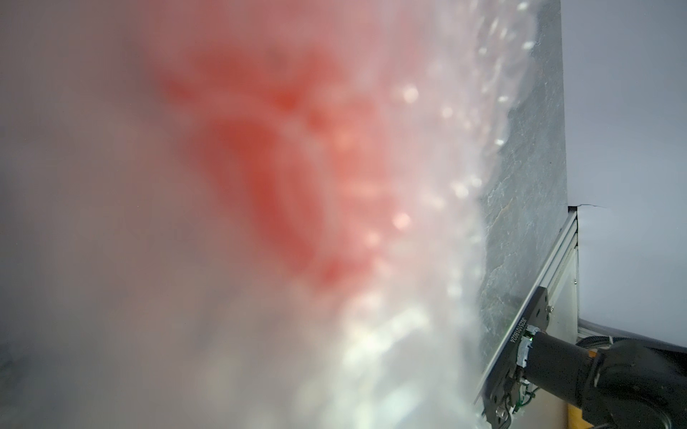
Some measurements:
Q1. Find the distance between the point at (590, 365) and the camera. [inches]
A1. Roughly 10.2 in from the viewpoint.

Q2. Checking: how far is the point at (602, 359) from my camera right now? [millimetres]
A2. It's 251 mm away.

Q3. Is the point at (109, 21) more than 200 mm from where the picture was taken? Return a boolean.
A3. false

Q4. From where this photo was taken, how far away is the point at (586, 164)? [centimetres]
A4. That's 41.7 cm.

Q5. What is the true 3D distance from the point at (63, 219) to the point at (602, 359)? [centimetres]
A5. About 42.4 cm apart.

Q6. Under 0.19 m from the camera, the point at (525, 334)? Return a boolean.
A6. false

